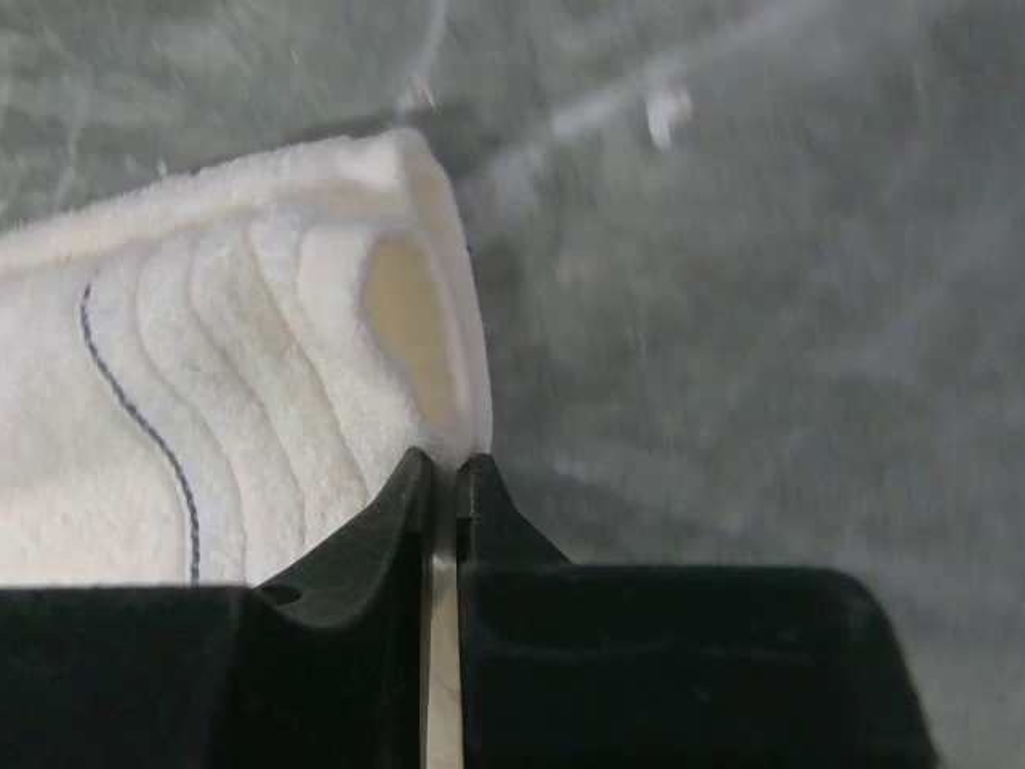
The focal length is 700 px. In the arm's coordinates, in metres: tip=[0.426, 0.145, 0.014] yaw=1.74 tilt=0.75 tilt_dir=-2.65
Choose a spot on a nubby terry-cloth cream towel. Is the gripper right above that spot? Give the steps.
Nubby terry-cloth cream towel: pixel (108, 404)
Spot straight below the gripper: (464, 460)
Gap right in the picture ≈ -0.092 m
Gap up in the picture ≈ 0.010 m
Picture right, in the arm's axes = (cos(yaw), sin(yaw)) = (cos(1.74), sin(1.74)) = (-0.168, 0.986)
Picture up, in the arm's axes = (-sin(yaw), cos(yaw)) = (-0.986, -0.168)
Move = gap right · picture right + gap up · picture up = -0.092 · (-0.168, 0.986) + 0.010 · (-0.986, -0.168) = (0.006, -0.092) m
New position = tip + move = (0.426, 0.145) + (0.006, -0.092) = (0.432, 0.053) m
Distance to move = √(0.006² + (-0.092)²) = 0.092 m
Lined up (within 0.02 m)? 0.092 ≥ 0.02, so no
